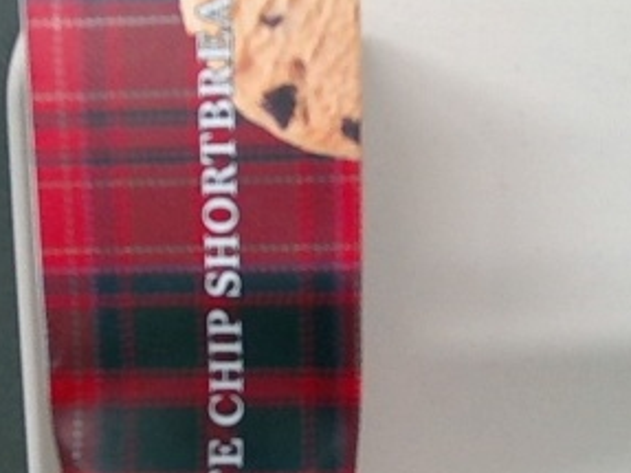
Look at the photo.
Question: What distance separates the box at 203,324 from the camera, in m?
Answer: Its depth is about 0.100 m.

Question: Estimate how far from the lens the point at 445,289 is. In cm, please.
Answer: Around 20.6 cm.

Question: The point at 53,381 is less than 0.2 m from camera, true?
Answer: yes

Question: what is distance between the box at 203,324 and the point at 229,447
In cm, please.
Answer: I get 1.5 cm.

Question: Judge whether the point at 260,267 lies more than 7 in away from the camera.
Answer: no

